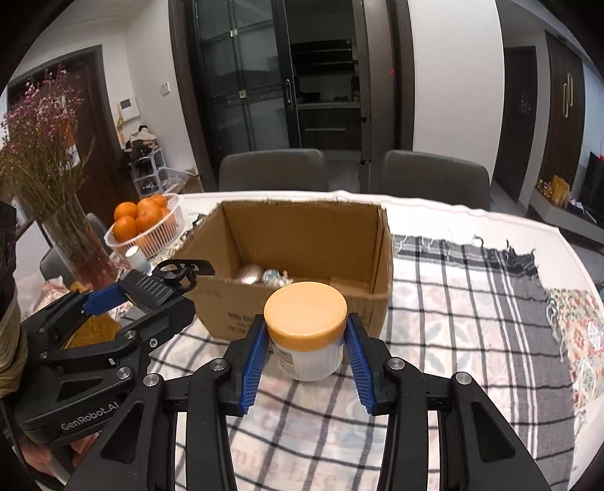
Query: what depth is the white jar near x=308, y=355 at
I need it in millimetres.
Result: 102 millimetres
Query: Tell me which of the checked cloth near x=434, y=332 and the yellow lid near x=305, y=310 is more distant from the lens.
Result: the checked cloth
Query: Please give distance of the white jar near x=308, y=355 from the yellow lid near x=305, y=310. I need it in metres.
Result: 0.02 metres
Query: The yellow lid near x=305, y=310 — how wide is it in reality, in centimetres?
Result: 4 centimetres
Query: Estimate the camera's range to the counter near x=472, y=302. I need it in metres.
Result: 0.32 metres
